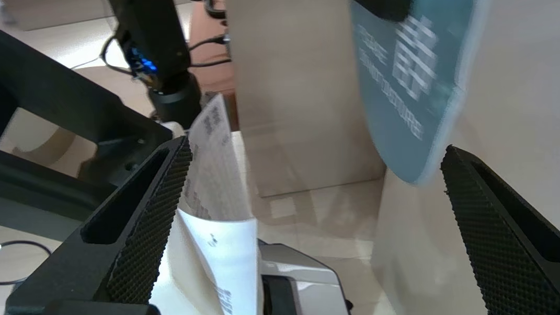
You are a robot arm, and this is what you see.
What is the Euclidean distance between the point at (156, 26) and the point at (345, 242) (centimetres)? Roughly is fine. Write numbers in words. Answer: seventy-nine centimetres
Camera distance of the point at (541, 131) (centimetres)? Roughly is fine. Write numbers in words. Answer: twenty-nine centimetres
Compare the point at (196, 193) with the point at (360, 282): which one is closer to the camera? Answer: the point at (196, 193)
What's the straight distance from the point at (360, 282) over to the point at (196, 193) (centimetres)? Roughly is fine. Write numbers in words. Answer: seventy-eight centimetres
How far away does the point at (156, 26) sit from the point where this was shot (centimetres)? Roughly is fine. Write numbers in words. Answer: forty-five centimetres
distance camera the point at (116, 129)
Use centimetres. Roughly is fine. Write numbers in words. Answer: twenty-five centimetres
